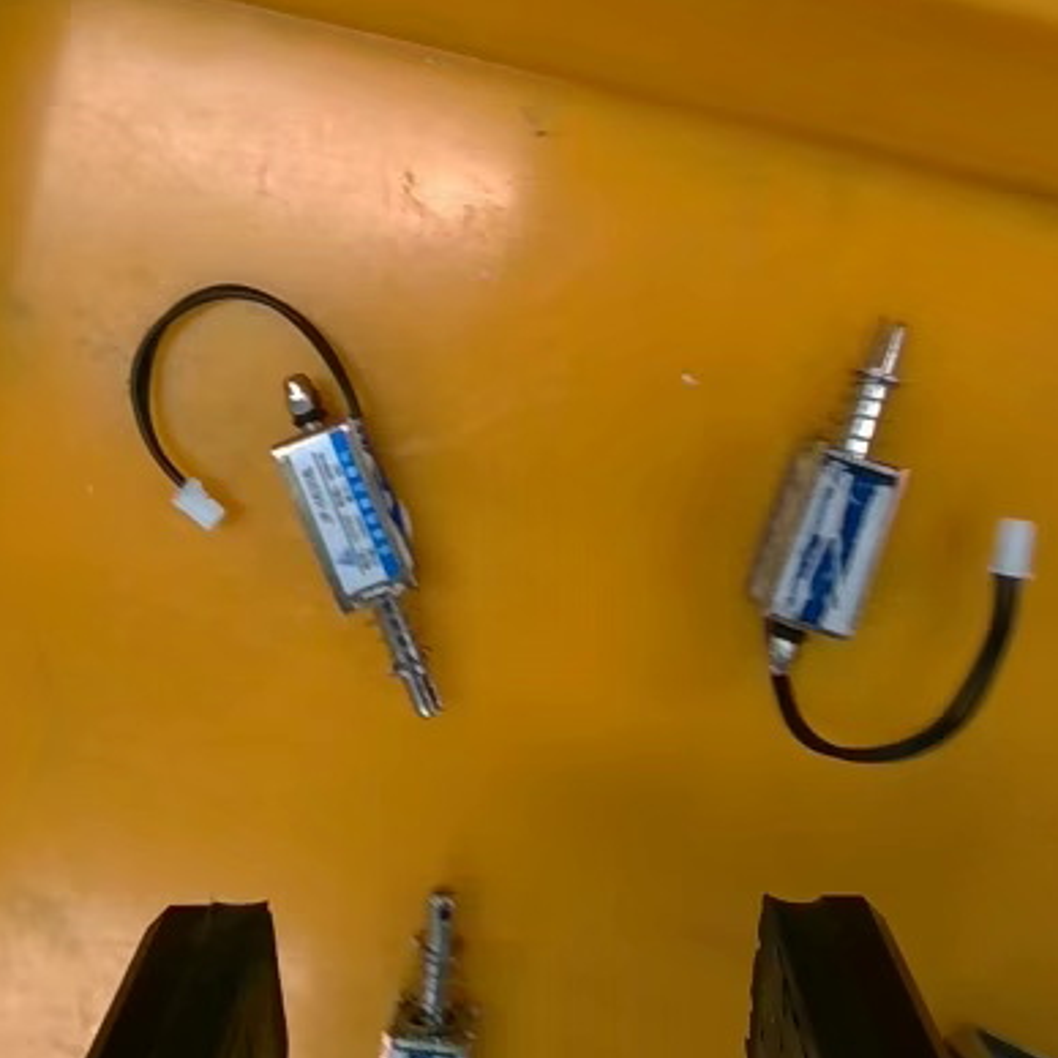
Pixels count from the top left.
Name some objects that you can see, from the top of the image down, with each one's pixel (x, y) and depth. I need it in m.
- small metal solenoid: [833, 516], 0.175 m
- small metal solenoid: [355, 527], 0.176 m

